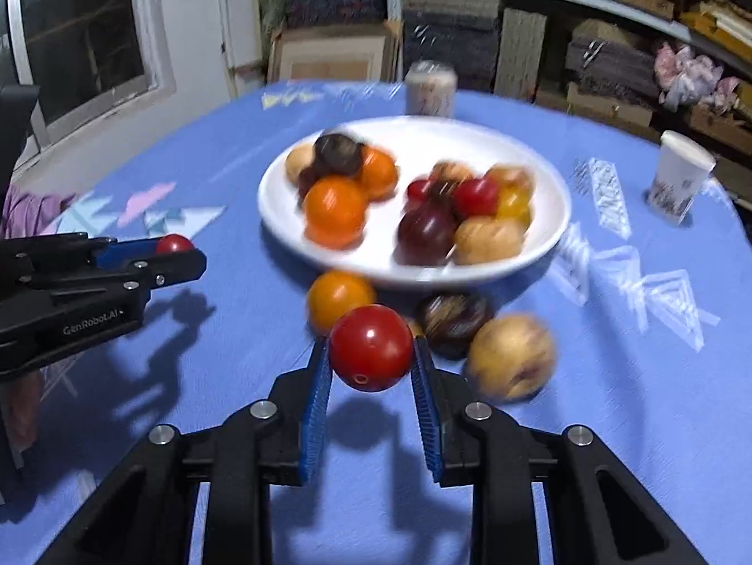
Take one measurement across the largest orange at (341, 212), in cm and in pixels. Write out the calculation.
True size ≈ 4.3 cm
Endpoints: (303, 207), (365, 216)
Apparent size = √((365 − 303)² + (216 − 207)²) = 63 px
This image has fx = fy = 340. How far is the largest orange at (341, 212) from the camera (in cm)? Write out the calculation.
Depth = focal length × true size ÷ apparent size = 340 × 4.3 ÷ 63 = 23.2 cm
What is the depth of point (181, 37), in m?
1.032
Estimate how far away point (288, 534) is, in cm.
11.6
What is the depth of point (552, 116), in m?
0.487
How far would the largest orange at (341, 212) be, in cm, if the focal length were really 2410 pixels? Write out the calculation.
Depth = focal length × true size ÷ apparent size = 2410 × 4.3 ÷ 63 = 164.5 cm
